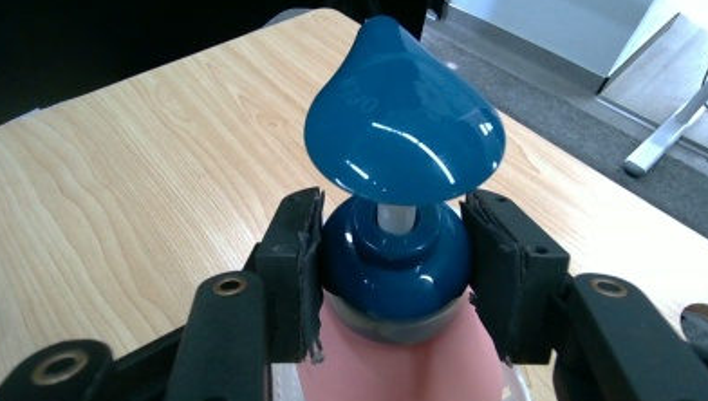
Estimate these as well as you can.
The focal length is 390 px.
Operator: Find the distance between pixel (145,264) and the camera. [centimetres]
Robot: 29.8cm
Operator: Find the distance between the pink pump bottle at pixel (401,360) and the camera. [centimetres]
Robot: 8.5cm
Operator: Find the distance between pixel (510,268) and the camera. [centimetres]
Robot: 7.4cm
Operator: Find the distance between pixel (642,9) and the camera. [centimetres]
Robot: 121.9cm
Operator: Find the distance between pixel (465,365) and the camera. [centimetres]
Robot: 9.0cm
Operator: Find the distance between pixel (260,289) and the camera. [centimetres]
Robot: 6.6cm
